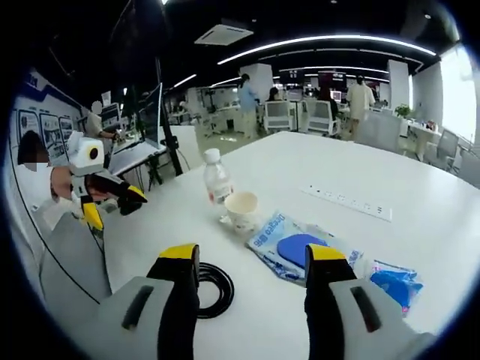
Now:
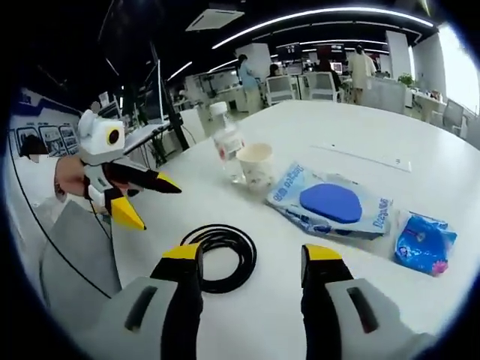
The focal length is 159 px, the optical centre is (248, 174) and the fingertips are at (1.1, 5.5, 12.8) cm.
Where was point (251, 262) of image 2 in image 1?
[230, 296]
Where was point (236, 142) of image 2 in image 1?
[226, 189]
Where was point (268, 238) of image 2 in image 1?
[246, 277]
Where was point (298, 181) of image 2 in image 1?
[278, 230]
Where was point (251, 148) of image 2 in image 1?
[239, 197]
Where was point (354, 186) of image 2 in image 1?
[330, 238]
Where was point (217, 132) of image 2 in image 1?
[210, 175]
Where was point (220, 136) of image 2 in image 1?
[212, 180]
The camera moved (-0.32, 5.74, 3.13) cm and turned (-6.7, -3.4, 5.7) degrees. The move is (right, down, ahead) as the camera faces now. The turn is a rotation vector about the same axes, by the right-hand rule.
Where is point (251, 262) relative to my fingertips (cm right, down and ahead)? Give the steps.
In image 1: (230, 296)
Lens distortion: too large to triangulate
Depth by eye ~ 18.7 cm
Right of the camera ~ 0.4 cm
Down from the camera ~ 11.5 cm
Offset = (right, down, depth) - fingertips = (0.4, 11.5, 18.7) - (1.1, 5.5, 12.8) = (-0.7, 6.0, 5.9) cm
Between the fingers? no
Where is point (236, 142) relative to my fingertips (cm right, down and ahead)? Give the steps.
In image 1: (226, 189)
Lens distortion: small
Corrected for the turn = (226, 189) rotated by (6.7, 3.4, -5.7) degrees = (236, 172)
Parallax in y = 172 - 142 = 30 px
Pixels from centre = 172 - 174 = -2 px
Depth = (focal length * move down - pixels from centre * move ahead) / parallax = (159 * 5.74 - (-2) * 3.13) / 30 = (912.66 - (-6.26)) / 30 = 918.92 / 30 = 30.6 cm
Right of the camera ~ -2.4 cm
Down from the camera ~ -6.3 cm
Offset = (right, down, depth) - fingertips = (-2.4, -6.3, 30.6) - (1.1, 5.5, 12.8) = (-3.5, -11.8, 17.8) cm
Between the fingers? no
